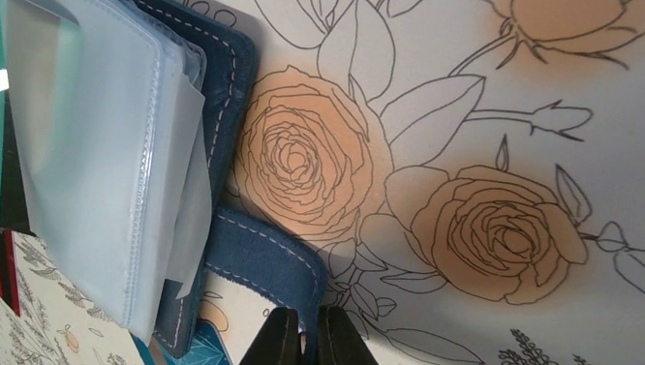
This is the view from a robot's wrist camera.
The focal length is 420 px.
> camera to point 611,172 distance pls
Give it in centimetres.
6.2 cm
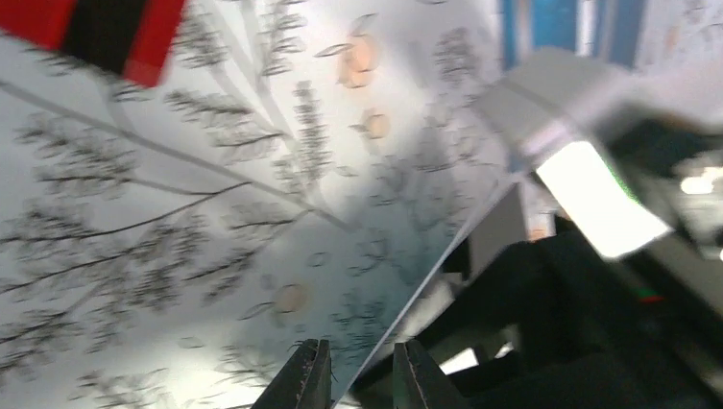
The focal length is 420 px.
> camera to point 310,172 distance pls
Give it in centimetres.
11.0 cm
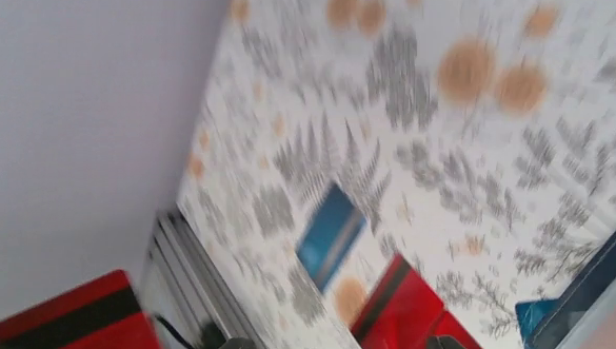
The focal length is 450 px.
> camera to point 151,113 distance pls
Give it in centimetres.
60.7 cm
